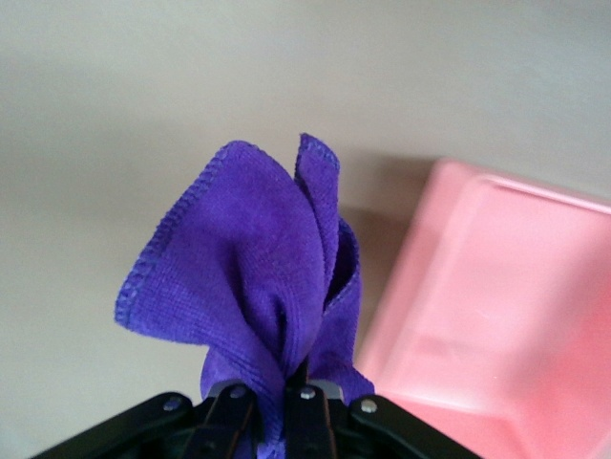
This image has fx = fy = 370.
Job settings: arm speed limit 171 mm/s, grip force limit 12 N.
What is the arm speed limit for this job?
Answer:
171 mm/s
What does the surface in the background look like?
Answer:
Plain, pale and greyish
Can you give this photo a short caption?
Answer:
Gripper holding a purple cloth near a pink bin
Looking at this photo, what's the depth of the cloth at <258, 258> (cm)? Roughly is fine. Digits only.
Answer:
13
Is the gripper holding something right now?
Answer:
Yes, it is.
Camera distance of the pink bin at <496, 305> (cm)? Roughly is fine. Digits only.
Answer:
41
